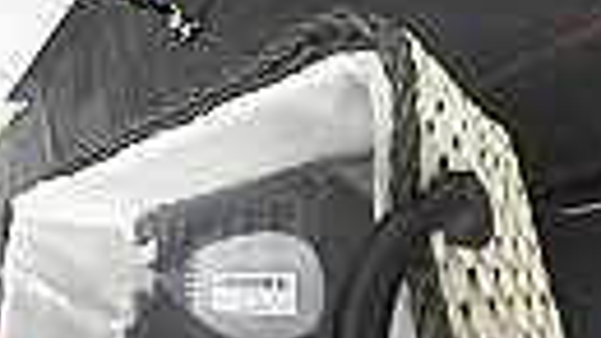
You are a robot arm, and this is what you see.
Question: How far are the point at <432, 30> and the point at <459, 39> from each other? In centimetres, please.
Answer: 5.5cm

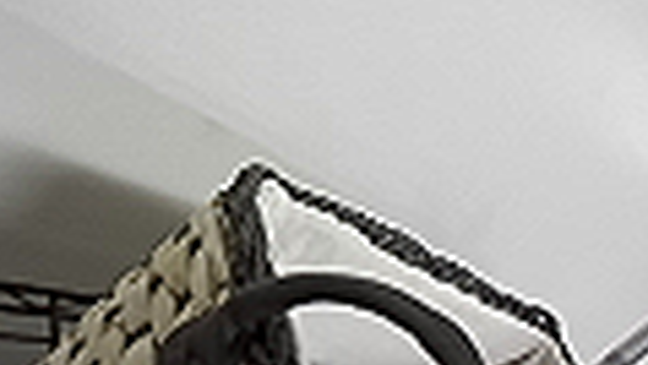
Question: How far are the point at <503, 204> and the point at <623, 166> from each other? In centimetres, please.
Answer: 24.1cm

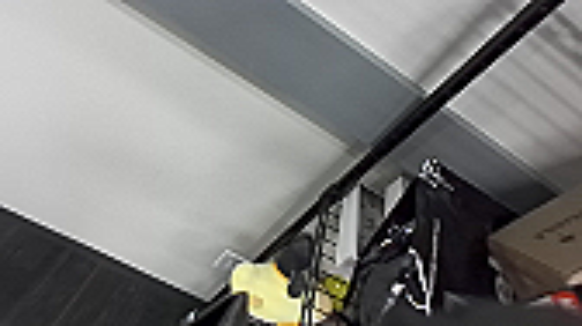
Question: How far are the shelf at <434, 98> and the point at <434, 22> from each other? In centimetres, please.
Answer: 10.7cm

